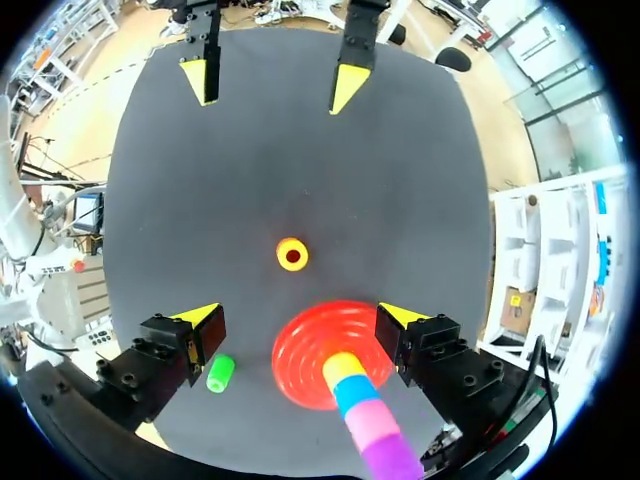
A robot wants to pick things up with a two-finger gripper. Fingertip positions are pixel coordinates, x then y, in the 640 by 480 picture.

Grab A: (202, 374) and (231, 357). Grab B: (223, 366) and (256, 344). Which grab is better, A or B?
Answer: A

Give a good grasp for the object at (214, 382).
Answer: [[204, 362], [238, 379]]

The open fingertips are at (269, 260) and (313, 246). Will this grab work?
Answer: Yes

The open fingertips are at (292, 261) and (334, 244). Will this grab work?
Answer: No

